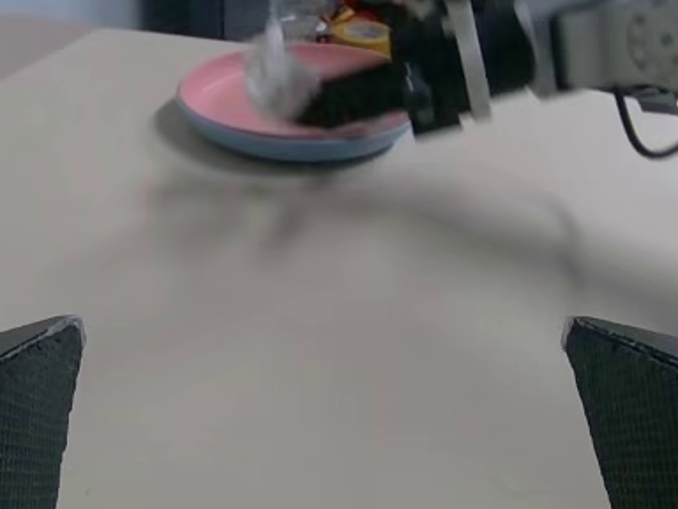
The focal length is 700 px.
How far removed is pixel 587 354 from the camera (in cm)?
9.9

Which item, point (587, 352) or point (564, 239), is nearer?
point (587, 352)

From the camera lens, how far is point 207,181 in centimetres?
46.1

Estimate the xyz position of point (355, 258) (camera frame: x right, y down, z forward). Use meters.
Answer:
(0.009, 0.003, 0.398)

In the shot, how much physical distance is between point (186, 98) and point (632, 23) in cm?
31.2

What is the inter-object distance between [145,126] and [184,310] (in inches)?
9.10

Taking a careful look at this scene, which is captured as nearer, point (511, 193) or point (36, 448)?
point (36, 448)

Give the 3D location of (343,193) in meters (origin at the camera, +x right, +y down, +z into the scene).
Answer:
(0.003, -0.040, 0.463)

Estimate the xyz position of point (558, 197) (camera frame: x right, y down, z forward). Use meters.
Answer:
(0.146, -0.038, 0.487)

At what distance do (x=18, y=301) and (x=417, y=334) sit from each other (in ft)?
0.65

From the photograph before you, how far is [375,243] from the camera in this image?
1.356ft

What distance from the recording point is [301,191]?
45.8 cm

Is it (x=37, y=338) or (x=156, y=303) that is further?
(x=156, y=303)

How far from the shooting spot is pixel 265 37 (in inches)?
15.49

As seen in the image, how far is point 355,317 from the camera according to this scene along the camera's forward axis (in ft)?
1.16

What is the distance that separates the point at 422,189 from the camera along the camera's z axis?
475mm

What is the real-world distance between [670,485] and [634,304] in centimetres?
32.8

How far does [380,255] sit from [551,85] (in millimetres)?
129

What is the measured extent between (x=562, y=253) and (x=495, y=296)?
6.8 centimetres

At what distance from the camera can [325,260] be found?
394 mm

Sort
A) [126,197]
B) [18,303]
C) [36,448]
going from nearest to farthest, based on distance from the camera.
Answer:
[36,448], [18,303], [126,197]

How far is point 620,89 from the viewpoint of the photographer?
38.8 centimetres

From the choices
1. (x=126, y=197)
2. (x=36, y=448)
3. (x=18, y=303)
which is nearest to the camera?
(x=36, y=448)
